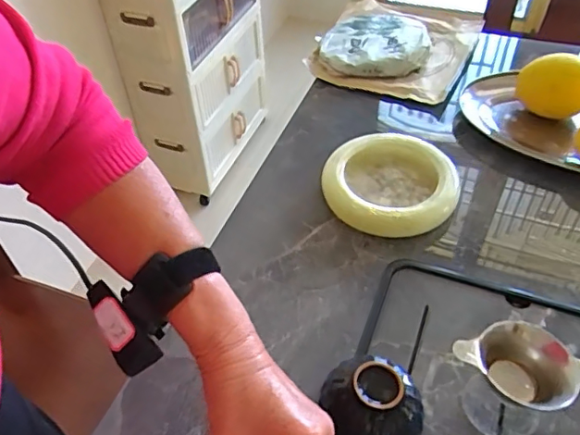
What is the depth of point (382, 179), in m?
0.618
